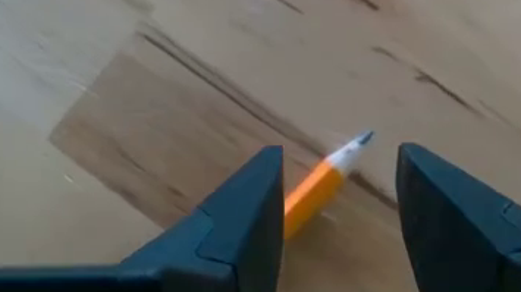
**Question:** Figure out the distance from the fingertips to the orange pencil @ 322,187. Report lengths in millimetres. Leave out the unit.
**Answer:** 18

